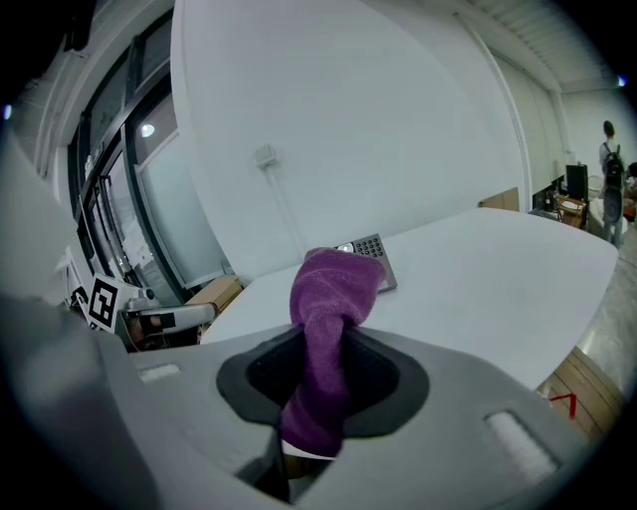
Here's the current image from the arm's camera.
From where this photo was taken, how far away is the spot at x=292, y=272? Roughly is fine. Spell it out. Sixty-three centimetres
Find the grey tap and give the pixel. Grey tap not visible
